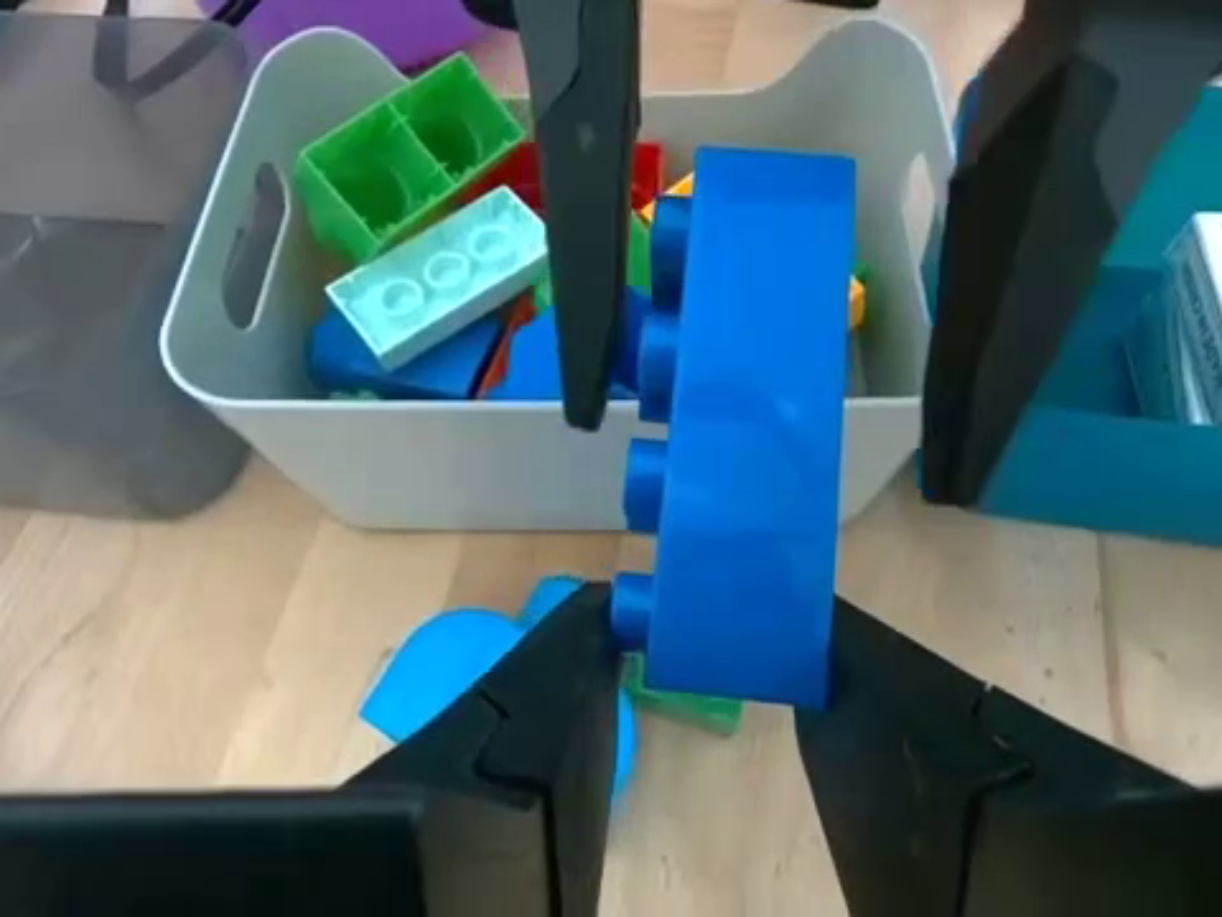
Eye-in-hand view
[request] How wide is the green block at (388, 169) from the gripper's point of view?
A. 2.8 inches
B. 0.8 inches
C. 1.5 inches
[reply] C. 1.5 inches
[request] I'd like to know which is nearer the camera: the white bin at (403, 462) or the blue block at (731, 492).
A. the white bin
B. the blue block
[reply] B. the blue block
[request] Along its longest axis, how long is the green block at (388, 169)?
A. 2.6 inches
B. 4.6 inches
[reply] A. 2.6 inches
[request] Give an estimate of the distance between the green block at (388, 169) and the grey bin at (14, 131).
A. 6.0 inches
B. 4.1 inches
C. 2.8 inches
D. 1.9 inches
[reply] A. 6.0 inches
